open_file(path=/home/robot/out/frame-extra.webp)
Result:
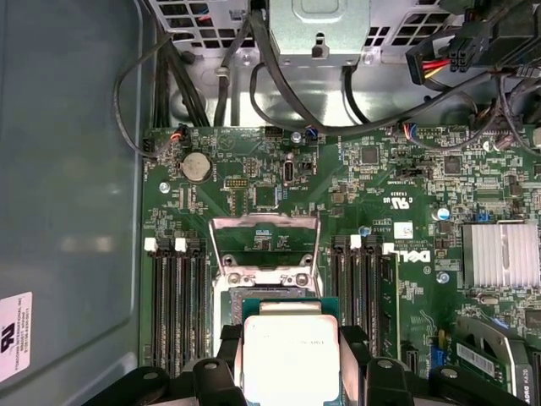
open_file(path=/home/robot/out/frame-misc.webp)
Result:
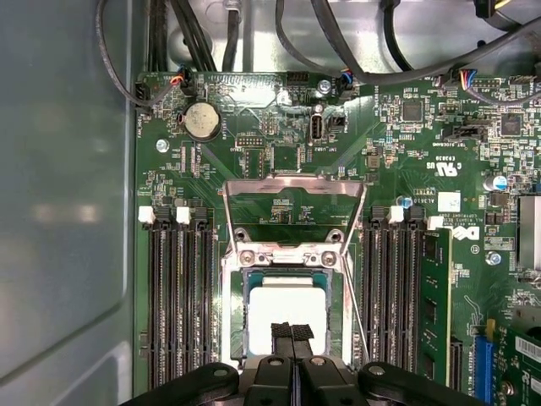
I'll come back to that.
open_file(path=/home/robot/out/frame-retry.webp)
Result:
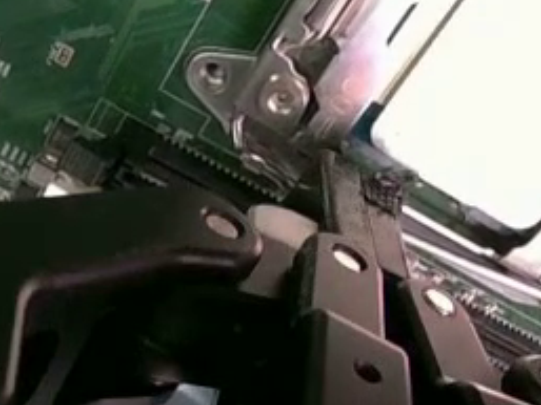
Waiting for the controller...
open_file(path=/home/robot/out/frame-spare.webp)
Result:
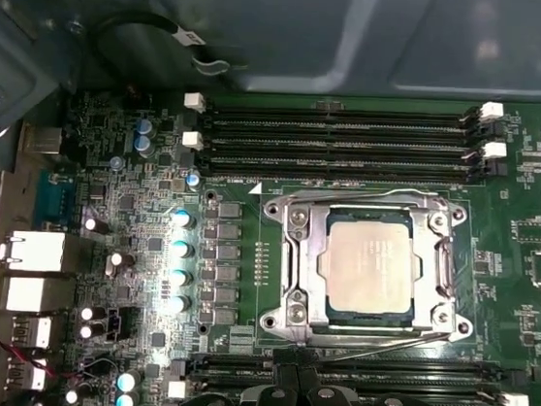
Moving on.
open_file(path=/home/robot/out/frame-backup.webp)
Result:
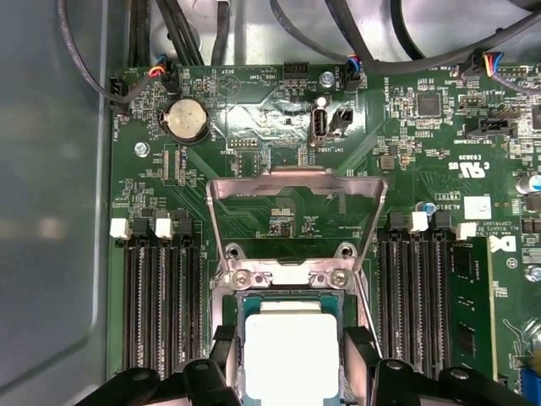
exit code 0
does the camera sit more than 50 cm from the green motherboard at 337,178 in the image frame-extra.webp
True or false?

False

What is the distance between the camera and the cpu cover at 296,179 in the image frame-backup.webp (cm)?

~16.5 cm

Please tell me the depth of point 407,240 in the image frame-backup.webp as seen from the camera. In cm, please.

~16.0 cm

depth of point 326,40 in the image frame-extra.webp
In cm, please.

~16.0 cm

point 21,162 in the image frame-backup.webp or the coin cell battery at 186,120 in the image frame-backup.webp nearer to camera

Point 21,162 in the image frame-backup.webp

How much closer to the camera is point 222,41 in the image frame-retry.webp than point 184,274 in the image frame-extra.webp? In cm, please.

7.9 cm

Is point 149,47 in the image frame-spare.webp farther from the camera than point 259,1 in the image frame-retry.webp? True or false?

True

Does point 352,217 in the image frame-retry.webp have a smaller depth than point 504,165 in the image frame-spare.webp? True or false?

True

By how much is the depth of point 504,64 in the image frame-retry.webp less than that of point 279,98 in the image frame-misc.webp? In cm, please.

5.3 cm

